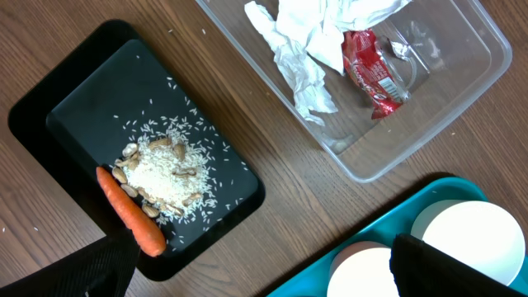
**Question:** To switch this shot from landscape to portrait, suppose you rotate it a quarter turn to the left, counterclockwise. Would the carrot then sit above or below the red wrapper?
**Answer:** below

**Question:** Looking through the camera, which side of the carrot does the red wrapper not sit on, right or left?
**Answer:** left

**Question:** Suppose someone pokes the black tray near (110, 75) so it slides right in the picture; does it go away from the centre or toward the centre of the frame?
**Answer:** toward the centre

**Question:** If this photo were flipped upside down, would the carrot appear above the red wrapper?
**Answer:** yes

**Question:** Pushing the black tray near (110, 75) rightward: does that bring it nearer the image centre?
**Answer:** yes

